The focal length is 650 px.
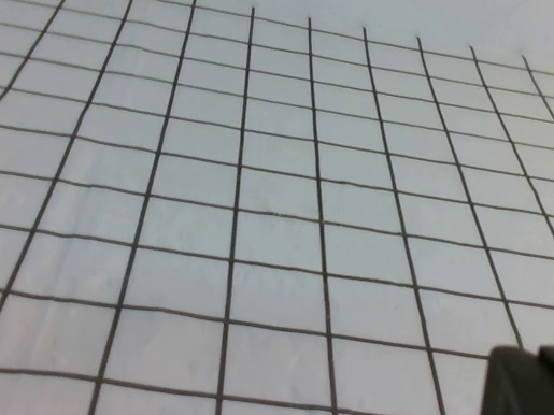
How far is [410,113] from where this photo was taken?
499mm

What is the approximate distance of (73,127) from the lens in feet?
1.317

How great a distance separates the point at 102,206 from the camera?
355 mm

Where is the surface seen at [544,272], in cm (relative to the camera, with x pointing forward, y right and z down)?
(39.5, 16.1, 3.9)

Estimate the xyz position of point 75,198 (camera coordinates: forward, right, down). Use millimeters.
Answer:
(356, -110, -5)

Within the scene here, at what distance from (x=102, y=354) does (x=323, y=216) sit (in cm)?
15.8

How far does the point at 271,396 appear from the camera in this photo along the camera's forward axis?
11.45 inches

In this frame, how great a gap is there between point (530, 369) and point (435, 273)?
0.907ft

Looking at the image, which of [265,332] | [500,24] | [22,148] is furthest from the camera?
[500,24]

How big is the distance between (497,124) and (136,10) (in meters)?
0.301

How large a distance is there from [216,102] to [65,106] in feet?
0.333

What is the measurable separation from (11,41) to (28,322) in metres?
0.244

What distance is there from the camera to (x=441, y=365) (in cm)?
32.6

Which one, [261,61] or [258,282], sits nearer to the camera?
[258,282]

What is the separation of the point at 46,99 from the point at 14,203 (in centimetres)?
9.9

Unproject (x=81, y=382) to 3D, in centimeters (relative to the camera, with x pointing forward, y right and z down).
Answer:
(27.6, -8.3, 7.4)

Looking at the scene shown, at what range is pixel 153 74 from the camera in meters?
0.464

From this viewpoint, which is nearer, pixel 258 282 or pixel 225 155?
pixel 258 282

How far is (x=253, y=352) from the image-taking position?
0.306m

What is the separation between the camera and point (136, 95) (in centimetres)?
44.1

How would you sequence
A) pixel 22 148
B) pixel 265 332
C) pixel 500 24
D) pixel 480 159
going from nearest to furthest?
pixel 265 332
pixel 22 148
pixel 480 159
pixel 500 24

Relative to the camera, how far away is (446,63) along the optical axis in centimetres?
57.1

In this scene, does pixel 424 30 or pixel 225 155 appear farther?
pixel 424 30
